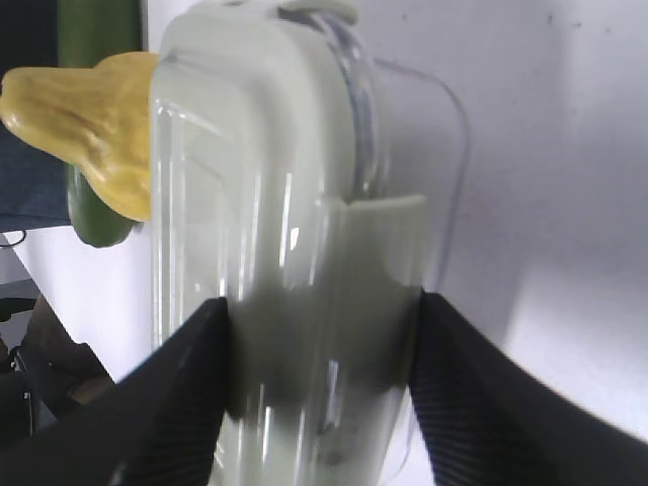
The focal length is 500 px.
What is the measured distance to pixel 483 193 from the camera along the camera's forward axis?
5.48 inches

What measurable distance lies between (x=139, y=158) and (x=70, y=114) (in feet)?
0.09

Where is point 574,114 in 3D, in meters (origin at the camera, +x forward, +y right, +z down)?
(0.118, 0.058, -0.026)

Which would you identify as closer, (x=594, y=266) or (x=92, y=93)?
(x=594, y=266)

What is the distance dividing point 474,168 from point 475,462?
84 millimetres

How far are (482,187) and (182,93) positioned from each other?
3.29 inches

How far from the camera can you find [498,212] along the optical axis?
13.7 centimetres

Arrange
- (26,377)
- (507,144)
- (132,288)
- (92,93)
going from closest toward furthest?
(507,144) < (92,93) < (132,288) < (26,377)

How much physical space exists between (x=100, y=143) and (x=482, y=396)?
168 millimetres

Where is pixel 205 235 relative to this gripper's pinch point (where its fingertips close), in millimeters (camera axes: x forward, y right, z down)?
(6, -30, -23)

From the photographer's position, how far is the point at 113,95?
0.19 metres

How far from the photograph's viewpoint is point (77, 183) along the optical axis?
28.6cm

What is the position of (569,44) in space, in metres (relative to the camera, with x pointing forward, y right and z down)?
(0.116, 0.056, -0.042)

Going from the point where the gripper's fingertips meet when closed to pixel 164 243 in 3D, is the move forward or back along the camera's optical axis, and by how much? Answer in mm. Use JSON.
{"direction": "forward", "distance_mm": 25}

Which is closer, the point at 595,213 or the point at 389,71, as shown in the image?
the point at 595,213

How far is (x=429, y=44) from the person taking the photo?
0.14 m

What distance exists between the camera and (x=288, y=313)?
102 mm

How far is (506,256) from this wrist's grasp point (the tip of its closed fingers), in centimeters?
5.6

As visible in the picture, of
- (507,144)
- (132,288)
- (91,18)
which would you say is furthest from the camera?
(132,288)

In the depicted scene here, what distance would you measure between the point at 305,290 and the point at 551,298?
70 mm

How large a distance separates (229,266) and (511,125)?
0.265ft

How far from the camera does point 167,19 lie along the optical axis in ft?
0.85

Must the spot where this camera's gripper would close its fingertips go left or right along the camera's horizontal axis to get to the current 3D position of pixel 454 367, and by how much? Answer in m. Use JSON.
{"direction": "right", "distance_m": 0.024}

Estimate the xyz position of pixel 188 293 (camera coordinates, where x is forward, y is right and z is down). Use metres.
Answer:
(0.139, -0.038, 0.019)

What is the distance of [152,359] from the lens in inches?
3.44

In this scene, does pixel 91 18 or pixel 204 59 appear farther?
pixel 91 18

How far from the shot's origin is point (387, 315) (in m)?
0.10
